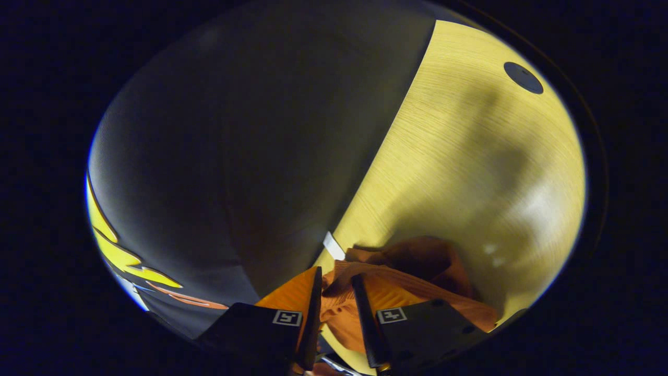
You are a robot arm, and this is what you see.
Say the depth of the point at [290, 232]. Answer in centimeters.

27.4

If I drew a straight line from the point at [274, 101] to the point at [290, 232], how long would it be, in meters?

0.229

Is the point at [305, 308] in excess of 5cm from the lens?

yes

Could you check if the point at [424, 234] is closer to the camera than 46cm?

yes

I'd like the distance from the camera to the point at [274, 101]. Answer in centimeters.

12.2

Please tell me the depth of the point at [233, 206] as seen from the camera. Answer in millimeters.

168

